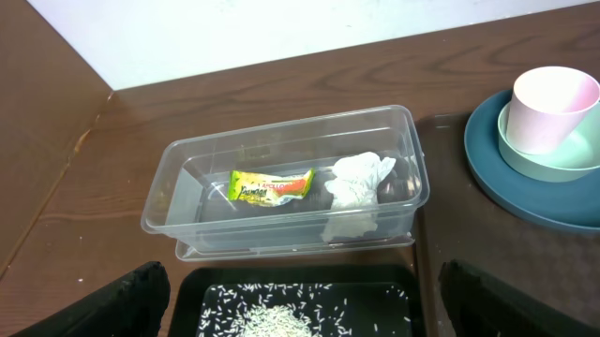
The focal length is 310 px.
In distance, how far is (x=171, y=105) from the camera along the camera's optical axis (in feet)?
2.124

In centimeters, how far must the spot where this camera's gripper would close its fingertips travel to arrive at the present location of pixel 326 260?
28.6

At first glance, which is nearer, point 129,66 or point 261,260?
point 261,260

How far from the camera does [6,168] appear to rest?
1.715 ft

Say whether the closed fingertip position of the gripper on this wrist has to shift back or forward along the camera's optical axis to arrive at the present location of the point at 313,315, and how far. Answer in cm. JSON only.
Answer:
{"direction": "forward", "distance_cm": 24.6}

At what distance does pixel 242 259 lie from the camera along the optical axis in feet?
1.314

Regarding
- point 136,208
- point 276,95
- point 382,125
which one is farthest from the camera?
point 276,95

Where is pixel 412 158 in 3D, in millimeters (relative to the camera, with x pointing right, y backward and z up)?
(119, -329, 12)

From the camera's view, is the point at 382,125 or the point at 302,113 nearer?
the point at 382,125

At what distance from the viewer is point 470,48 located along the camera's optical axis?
0.520m

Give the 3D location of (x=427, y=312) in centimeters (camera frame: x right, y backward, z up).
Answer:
(13.1, -31.3, -14.8)

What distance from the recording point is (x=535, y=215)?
1.021 ft

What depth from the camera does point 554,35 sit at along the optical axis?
49.0cm

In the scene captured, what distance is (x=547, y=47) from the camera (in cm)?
47.9

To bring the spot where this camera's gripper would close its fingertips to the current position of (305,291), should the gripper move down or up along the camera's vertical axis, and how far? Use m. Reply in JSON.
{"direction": "down", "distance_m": 0.111}

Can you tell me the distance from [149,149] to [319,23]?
0.403 m

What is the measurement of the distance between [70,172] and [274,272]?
0.500m

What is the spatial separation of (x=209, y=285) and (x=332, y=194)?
0.197 meters

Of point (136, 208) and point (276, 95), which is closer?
point (136, 208)

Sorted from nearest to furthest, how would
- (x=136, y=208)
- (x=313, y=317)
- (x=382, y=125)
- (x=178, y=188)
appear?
(x=313, y=317) → (x=382, y=125) → (x=178, y=188) → (x=136, y=208)

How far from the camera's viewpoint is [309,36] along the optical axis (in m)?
0.595

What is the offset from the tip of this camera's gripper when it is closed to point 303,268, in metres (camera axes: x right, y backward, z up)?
(0.003, -0.276, -0.087)

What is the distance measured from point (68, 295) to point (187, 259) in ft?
0.632

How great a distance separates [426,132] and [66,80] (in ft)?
2.357

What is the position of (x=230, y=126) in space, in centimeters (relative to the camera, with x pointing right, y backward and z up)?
(-13.2, -56.0, 7.8)

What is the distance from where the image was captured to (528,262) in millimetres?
320

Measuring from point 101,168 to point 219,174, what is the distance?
29.4 cm
